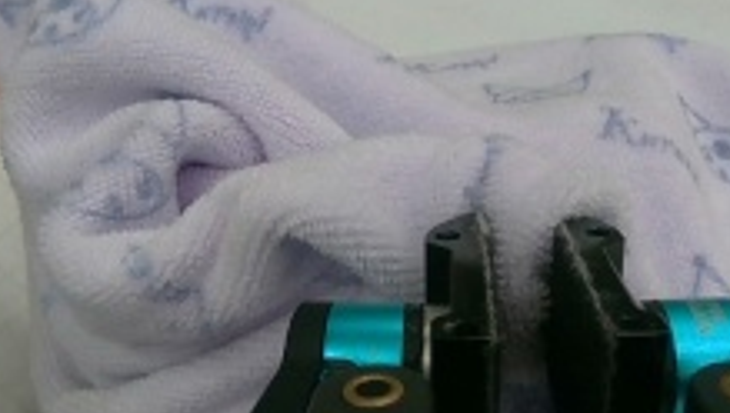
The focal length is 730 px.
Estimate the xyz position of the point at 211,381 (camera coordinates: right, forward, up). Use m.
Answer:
(-0.032, 0.158, -0.038)

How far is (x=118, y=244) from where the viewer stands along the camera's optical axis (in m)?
0.141

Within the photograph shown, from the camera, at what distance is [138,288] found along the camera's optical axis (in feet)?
0.444

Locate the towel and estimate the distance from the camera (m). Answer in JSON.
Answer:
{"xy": [288, 184], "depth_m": 0.137}

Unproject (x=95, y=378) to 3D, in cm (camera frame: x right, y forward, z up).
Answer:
(-5.7, 15.9, -3.7)

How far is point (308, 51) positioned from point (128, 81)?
3.9 centimetres

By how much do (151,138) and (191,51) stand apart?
2.1cm

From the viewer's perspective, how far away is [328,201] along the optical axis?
0.132m

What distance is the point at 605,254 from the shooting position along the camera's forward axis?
0.094 metres

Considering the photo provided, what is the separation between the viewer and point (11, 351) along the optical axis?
222 mm

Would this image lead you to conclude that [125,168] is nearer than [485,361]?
No

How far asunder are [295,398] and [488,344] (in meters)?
0.022

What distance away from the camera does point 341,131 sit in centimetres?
16.3

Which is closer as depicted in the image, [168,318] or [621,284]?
[621,284]

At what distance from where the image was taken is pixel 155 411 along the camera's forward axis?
0.159 meters

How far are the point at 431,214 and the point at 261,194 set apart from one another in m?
0.033

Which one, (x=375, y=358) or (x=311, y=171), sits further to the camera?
(x=311, y=171)

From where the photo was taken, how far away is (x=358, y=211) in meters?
0.129
